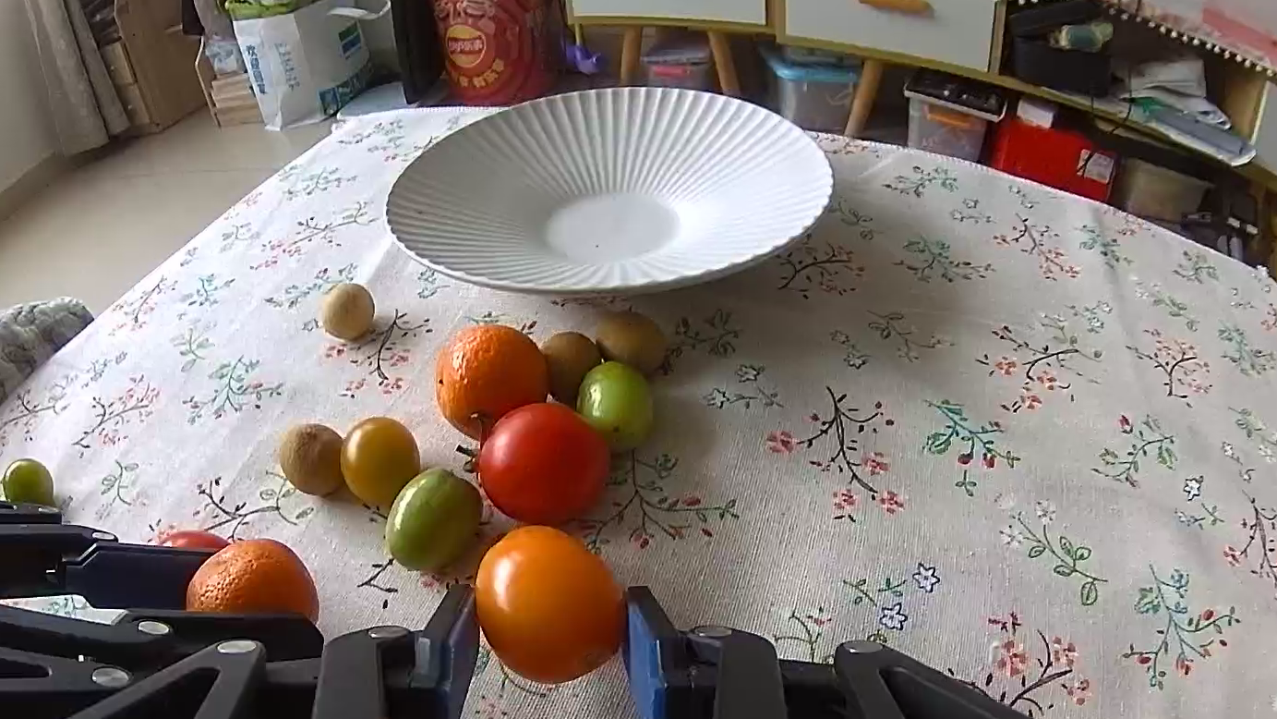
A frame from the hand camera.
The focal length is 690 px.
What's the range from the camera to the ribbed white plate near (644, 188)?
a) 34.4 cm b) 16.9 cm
a) 34.4 cm
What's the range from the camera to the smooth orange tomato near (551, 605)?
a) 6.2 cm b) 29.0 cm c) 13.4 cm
c) 13.4 cm
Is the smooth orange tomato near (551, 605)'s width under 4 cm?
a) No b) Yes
b) Yes
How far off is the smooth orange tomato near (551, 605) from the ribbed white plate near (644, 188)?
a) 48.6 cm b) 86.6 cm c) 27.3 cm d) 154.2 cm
c) 27.3 cm
